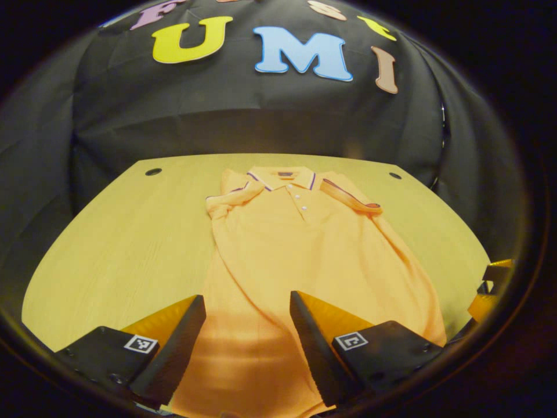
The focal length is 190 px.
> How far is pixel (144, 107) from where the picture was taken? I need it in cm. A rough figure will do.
48 centimeters
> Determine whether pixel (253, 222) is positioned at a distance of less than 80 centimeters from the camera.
yes
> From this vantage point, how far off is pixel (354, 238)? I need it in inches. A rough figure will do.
12 inches
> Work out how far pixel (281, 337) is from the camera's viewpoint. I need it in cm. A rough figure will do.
16 centimeters
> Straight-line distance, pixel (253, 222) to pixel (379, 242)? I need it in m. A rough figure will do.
0.24 meters
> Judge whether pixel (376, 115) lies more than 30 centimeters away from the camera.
yes
